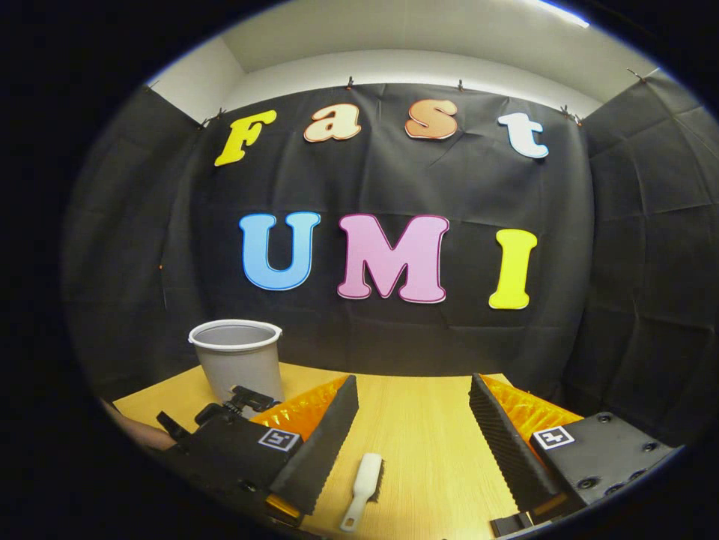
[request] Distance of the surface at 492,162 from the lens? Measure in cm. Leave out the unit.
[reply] 64.0
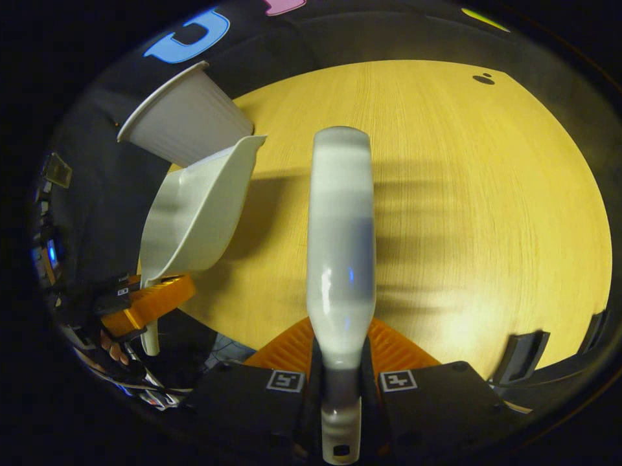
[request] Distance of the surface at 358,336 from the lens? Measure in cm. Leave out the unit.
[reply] 9.0
